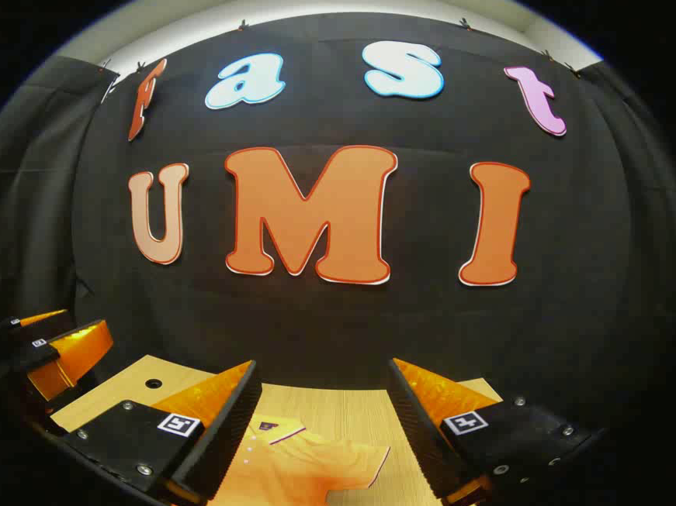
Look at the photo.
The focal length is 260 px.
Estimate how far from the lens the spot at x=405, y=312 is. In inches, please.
That's 20.1 inches.
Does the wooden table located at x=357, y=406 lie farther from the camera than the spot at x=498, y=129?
yes
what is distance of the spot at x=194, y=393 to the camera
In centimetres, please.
8.8 centimetres.
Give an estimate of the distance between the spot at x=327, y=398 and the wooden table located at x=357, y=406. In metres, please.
About 0.084 metres, straight-line.
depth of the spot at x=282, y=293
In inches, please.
It's about 20.5 inches away.
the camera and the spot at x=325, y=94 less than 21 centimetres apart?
no
